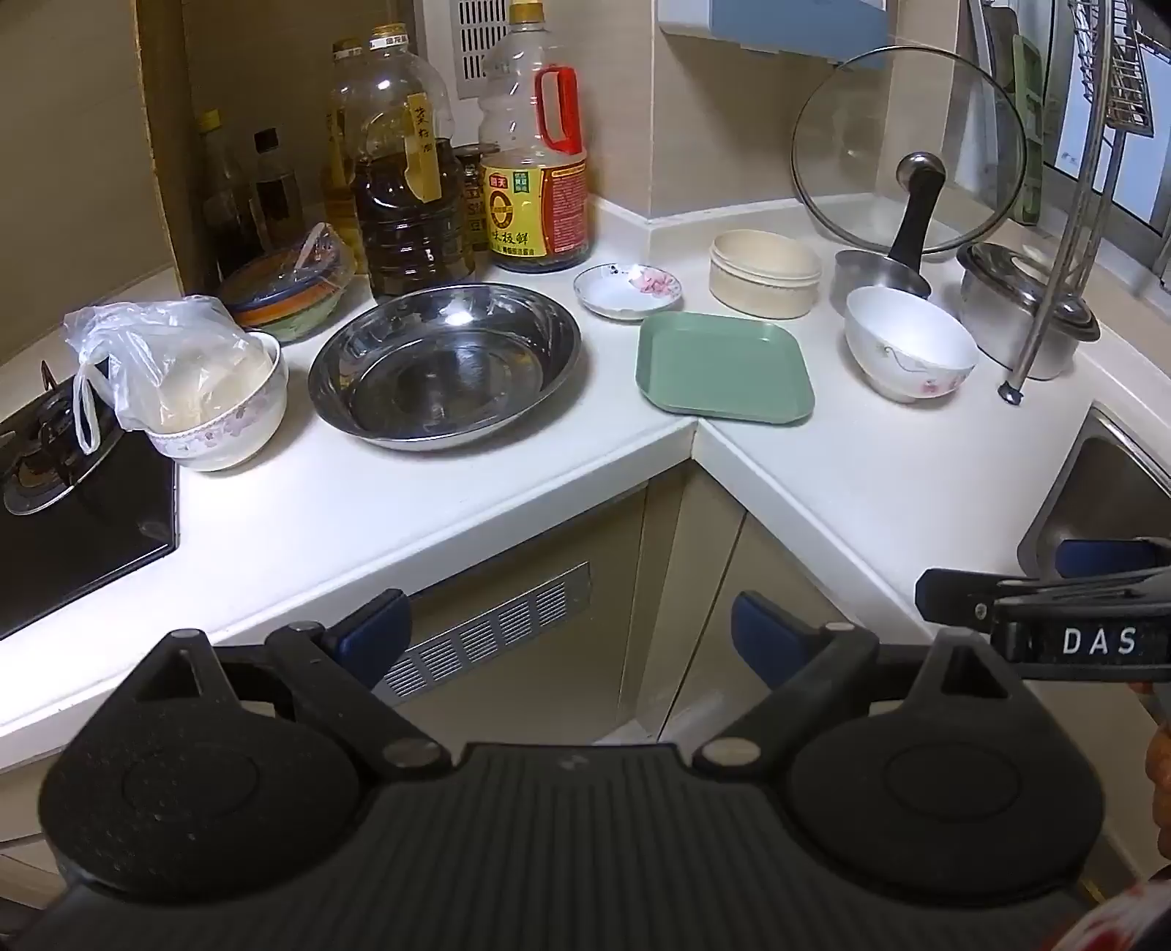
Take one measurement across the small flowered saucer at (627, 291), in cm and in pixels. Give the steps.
Actual span ≈ 10.4 cm
Opposite edges: (573, 291), (682, 295)
Span in pixels = √((682 - 573)² + (295 - 291)²) = 109 px
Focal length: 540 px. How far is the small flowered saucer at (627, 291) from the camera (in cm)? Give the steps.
Distance = focal length · actual span / span in pixels = 540 · 10.4 / 109 = 51.5 cm
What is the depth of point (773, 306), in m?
0.477
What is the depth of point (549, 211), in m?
0.508
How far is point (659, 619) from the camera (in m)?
0.643
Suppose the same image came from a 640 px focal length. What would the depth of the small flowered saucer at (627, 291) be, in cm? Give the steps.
Distance = focal length · actual span / span in pixels = 640 · 10.4 / 109 = 61.1 cm
